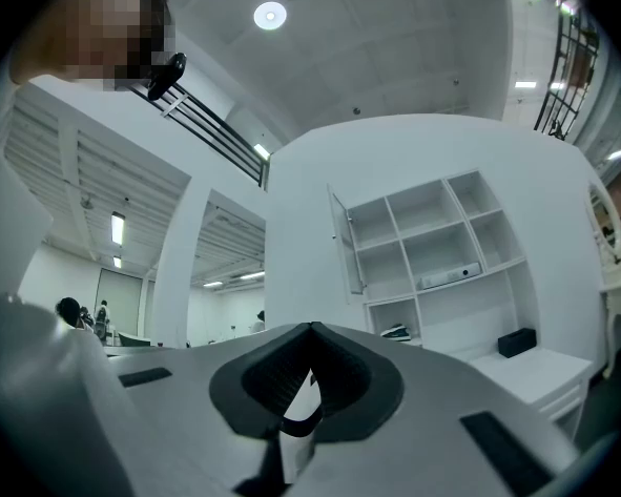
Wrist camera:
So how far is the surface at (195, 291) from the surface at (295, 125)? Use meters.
Approximately 6.54 m

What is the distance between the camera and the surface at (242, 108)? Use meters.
Approximately 2.61 m

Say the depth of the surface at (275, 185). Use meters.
Approximately 2.05 m

